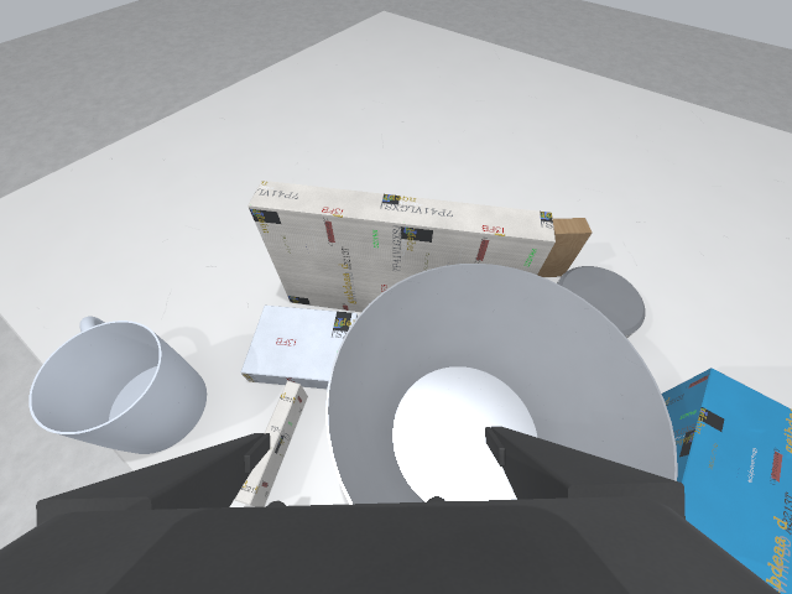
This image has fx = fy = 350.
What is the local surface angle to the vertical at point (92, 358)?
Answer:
Around 1°
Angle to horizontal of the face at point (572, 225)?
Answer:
Around 1°
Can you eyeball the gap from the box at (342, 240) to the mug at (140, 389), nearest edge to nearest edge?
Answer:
Around 0.108 m
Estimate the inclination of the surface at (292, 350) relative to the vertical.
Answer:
Around 90°
